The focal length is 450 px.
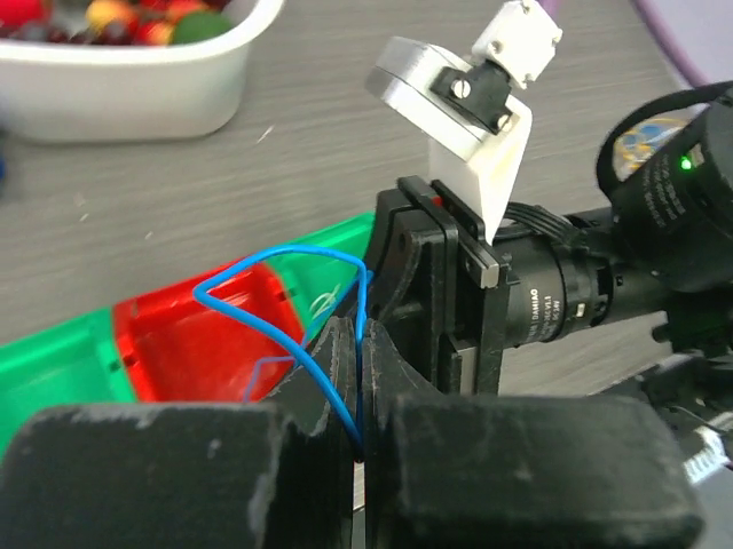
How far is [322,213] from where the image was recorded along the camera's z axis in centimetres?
45.8

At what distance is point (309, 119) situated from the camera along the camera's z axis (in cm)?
48.8

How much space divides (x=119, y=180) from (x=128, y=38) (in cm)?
12.1

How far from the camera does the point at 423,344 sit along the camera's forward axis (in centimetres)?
18.6

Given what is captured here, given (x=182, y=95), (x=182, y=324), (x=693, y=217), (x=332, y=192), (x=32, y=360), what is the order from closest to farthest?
1. (x=693, y=217)
2. (x=32, y=360)
3. (x=182, y=95)
4. (x=182, y=324)
5. (x=332, y=192)

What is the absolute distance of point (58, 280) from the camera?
1.215 ft

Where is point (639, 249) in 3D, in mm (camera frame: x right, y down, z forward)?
(105, -10, 172)

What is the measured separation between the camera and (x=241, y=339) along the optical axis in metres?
0.395

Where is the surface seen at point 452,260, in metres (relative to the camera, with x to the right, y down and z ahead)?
(0.031, -0.006, 0.166)

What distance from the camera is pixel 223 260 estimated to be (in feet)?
1.362

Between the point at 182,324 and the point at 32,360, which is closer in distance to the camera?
the point at 32,360

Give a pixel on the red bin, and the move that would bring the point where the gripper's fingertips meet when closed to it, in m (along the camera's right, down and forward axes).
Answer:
(183, 343), offset (-0.152, 0.038, 0.230)

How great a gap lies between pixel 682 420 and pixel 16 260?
67.6 cm

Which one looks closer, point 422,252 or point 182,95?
point 422,252

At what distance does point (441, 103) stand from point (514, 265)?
0.248 ft

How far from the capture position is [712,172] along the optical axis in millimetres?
133

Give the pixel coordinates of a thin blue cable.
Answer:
(281, 256)

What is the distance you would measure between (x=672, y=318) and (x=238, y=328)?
319 millimetres

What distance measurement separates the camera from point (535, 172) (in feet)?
1.836
